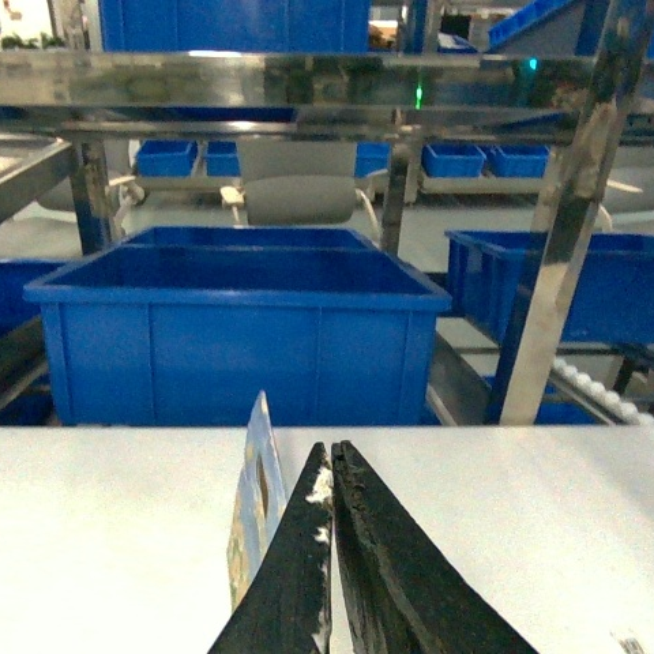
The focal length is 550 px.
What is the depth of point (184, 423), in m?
0.64
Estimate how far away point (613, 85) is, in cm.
41.6
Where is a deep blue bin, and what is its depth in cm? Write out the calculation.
Position in the image: (169, 337)
Opposite edges: (46, 332), (432, 342)
Size in pixels = √((432 − 46)² + (342 − 332)²) = 386 px
Actual size ≈ 42.8 cm
Distance = focal length × actual size / size in pixels = 550 × 42.8 / 386 = 61.0 cm
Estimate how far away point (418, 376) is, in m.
0.63
